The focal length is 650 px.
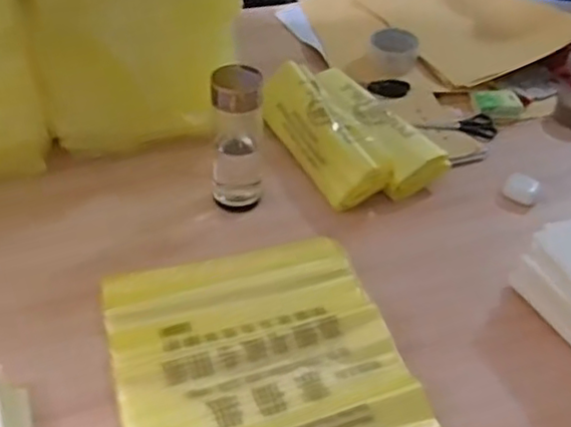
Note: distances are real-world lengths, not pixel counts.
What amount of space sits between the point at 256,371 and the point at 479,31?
889 millimetres

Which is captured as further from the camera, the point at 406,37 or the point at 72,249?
the point at 406,37

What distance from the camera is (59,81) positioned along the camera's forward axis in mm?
880

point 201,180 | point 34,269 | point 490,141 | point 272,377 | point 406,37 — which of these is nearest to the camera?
point 272,377

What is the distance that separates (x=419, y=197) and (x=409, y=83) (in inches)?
11.29

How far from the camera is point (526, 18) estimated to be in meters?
1.21

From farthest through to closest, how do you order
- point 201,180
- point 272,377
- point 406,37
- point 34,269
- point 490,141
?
point 406,37 > point 490,141 > point 201,180 > point 34,269 > point 272,377

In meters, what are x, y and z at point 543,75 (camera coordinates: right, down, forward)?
(0.456, -0.244, 1.163)

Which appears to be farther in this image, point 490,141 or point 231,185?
point 490,141

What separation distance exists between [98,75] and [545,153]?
0.69 metres

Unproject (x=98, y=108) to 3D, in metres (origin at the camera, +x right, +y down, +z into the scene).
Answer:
(-0.262, -0.147, 0.919)

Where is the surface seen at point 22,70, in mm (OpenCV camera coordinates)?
(-341, -185, 849)

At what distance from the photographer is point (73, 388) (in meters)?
0.67

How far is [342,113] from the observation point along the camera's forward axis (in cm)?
96.6

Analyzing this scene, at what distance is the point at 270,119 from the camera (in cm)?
102.2

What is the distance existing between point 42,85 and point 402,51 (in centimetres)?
62.0

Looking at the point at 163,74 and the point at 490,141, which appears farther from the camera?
the point at 490,141

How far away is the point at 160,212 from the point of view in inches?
35.56

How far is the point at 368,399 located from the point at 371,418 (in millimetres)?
22

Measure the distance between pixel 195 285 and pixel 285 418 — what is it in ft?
0.65

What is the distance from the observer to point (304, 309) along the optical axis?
2.453ft

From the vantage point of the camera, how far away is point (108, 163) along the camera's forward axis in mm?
959

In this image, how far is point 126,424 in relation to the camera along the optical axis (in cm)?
63.2
